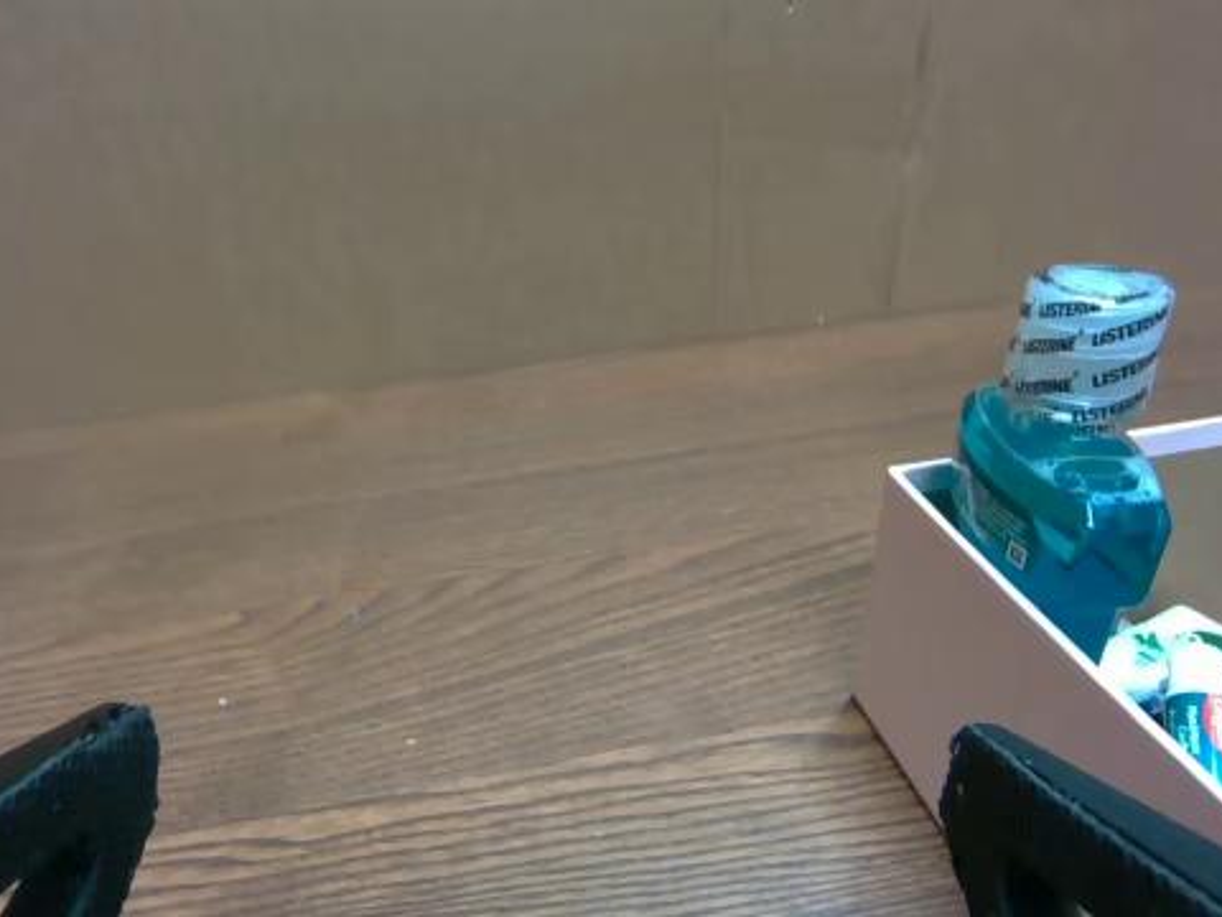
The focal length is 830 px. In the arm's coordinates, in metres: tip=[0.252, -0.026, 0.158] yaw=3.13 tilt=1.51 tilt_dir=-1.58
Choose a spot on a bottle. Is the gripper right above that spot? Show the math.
Bottle: pixel (1057, 495)
Going straight down, the gripper lands: below the image
Error right in the image ≈ 0.125 m
Error up in the image ≈ 0.107 m
Image right, in the arm's axes = (cos(yaw), sin(yaw)) = (cos(3.13), sin(3.13)) = (-1.000, 0.012)
Image up, in the arm's axes = (-sin(yaw), cos(yaw)) = (-0.012, -1.000)
Move = error right × image right + error up × image up = 0.125 × (-1.000, 0.012) + 0.107 × (-0.012, -1.000) = (-0.126, -0.105) m
Goal = tip + move = (0.252, -0.026) + (-0.126, -0.105) = (0.126, -0.131) m
Length of the move = √((-0.126)² + (-0.105)²) = 0.164 m
Lined up (within 0.02 m)? 0.164 ≥ 0.02, so no
